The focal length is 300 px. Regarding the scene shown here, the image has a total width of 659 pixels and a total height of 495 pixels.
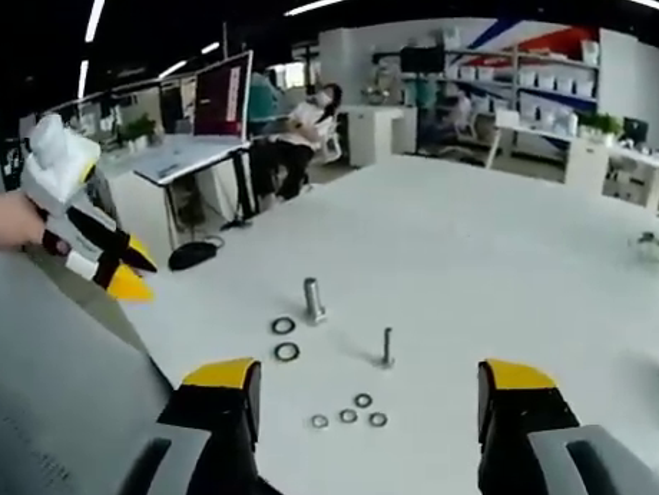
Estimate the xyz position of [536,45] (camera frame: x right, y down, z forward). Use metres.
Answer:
(3.437, -3.421, 3.392)

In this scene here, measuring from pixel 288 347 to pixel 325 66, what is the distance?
6494mm

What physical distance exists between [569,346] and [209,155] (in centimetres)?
79.8

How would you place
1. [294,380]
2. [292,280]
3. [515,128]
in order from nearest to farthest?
[294,380] < [292,280] < [515,128]

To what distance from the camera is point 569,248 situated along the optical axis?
49.8cm

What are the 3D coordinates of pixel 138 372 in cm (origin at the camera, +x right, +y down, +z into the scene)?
(-26.0, 16.9, 32.4)

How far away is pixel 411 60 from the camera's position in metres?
3.532

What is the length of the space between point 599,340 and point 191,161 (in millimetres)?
871

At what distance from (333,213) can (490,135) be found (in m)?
4.438

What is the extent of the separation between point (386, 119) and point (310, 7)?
3020 millimetres

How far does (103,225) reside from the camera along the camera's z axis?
0.259 m

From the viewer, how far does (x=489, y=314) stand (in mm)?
383

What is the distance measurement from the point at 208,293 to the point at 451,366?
1.280ft

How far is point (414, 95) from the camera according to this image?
13.239ft

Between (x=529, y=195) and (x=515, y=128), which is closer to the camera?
(x=529, y=195)

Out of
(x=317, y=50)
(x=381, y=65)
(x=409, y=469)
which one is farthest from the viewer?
(x=317, y=50)

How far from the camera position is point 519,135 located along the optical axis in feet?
13.829

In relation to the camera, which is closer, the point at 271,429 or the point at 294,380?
the point at 271,429

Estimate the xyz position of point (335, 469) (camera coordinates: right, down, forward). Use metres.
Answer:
(0.000, 0.207, 0.228)

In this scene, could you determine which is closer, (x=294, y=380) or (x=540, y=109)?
(x=294, y=380)

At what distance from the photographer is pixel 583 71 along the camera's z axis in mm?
2937

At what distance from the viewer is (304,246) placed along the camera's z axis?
0.604 m

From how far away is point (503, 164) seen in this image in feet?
12.639
